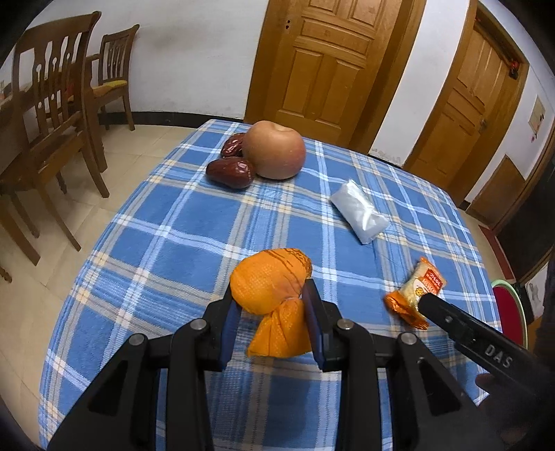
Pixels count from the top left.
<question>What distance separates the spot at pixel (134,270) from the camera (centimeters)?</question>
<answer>approx. 14.0 centimeters</answer>
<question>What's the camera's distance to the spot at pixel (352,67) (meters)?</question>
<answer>approx. 1.159 meters</answer>
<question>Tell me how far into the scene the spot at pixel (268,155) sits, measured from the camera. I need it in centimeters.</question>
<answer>approx. 21.4 centimeters</answer>
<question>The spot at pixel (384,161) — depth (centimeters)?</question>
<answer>approx. 150.1 centimeters</answer>
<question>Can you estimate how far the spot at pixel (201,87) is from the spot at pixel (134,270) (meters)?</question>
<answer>approx. 1.542 meters</answer>
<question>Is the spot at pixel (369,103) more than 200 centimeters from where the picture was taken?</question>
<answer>no</answer>
